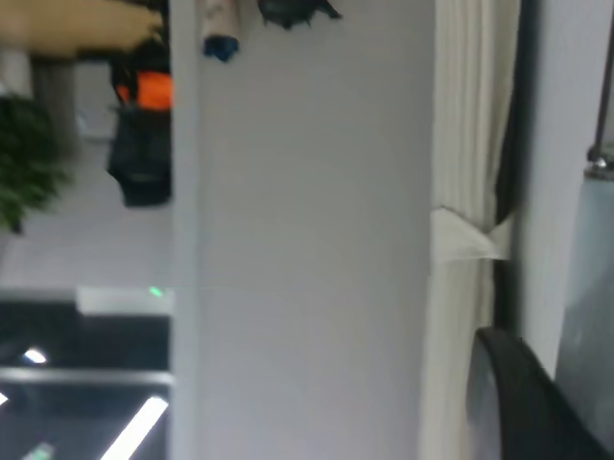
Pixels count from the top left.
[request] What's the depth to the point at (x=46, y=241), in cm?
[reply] 497.4 cm
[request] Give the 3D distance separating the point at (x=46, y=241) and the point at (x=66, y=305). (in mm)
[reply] 560 mm
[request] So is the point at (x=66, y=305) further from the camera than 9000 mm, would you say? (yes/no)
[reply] No
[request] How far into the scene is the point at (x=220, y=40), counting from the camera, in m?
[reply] 1.399 m
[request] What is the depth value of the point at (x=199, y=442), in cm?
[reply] 160.8 cm
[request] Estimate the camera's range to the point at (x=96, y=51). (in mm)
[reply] 4725 mm
